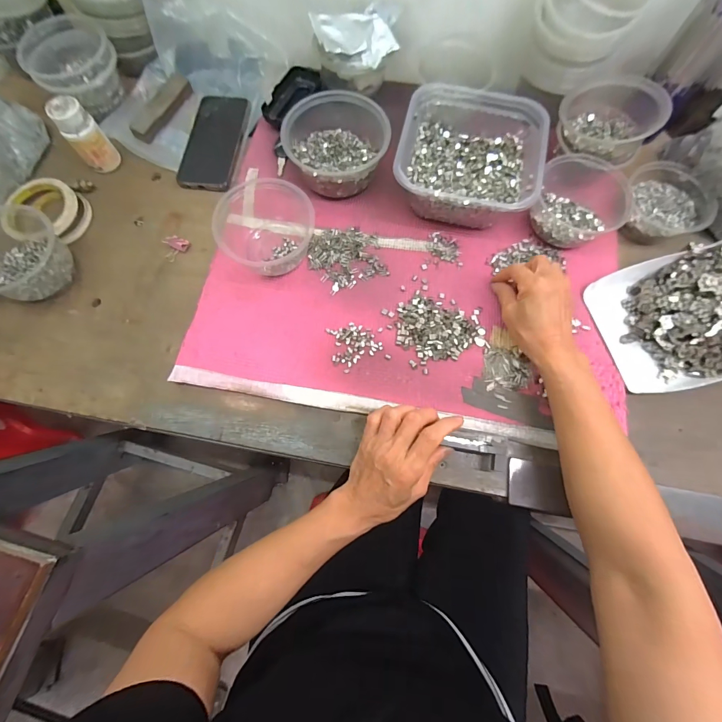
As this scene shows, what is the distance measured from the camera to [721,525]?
14.67 inches

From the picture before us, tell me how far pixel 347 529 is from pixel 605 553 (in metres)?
0.234

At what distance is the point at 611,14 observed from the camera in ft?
1.332

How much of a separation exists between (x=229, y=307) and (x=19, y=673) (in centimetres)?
48.1

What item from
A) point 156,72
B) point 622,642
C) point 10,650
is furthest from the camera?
point 156,72

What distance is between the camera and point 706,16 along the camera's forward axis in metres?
0.405

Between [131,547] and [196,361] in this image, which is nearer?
[196,361]

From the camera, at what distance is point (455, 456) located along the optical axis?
1.320ft

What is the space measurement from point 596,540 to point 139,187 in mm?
691

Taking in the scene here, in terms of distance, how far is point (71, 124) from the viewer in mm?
446

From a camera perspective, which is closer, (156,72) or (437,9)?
(437,9)

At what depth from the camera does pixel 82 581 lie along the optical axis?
46.6 cm

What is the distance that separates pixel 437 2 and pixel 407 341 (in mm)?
482

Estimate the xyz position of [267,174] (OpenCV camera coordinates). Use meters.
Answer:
(-0.132, -0.264, 0.501)

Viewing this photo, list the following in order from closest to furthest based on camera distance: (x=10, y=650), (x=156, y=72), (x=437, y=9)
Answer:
(x=10, y=650) < (x=437, y=9) < (x=156, y=72)

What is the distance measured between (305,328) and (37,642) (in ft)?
1.594

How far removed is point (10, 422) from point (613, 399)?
132.9cm

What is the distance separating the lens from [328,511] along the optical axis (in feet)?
1.219

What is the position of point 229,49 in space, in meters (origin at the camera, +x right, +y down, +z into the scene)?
(-0.201, -0.478, 0.544)

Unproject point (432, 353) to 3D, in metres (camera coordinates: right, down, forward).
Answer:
(0.085, -0.009, 0.422)

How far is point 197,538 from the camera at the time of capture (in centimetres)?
70.4

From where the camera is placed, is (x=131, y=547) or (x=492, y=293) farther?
(x=131, y=547)

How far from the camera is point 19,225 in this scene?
0.468 m
